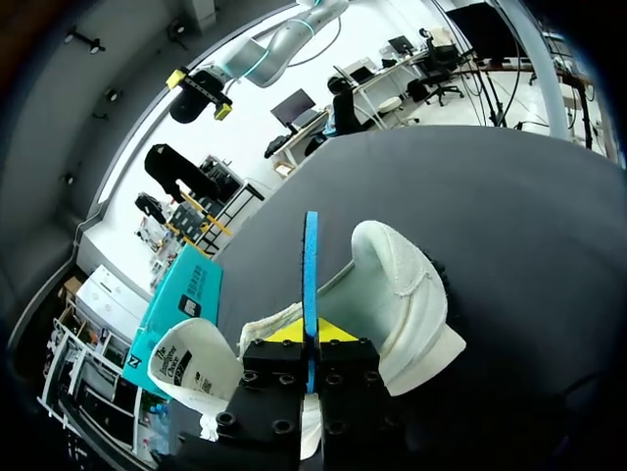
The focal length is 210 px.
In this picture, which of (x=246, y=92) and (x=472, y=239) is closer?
(x=472, y=239)

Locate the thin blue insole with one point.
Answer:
(311, 266)

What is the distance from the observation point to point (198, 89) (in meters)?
0.26

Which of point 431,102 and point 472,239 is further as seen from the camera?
point 431,102

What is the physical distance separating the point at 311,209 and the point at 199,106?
1.107ft

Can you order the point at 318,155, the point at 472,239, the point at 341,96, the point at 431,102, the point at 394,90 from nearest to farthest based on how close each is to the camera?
the point at 472,239 → the point at 318,155 → the point at 341,96 → the point at 431,102 → the point at 394,90

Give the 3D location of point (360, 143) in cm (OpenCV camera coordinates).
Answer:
(14.4, -28.9, 56.1)

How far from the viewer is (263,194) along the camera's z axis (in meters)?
3.06

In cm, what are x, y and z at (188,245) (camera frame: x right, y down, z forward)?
(-40.0, 1.7, 58.7)

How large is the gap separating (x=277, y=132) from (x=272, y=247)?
2.81m

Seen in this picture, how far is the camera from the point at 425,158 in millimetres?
302

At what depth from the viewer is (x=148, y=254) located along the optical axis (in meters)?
2.69

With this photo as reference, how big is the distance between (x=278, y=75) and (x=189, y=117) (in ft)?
0.90

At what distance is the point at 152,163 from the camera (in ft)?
4.96

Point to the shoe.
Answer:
(407,285)

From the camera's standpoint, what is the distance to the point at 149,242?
268.1 centimetres

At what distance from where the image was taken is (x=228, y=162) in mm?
2699

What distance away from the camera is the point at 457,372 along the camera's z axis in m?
0.10

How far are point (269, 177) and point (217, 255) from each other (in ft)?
7.77
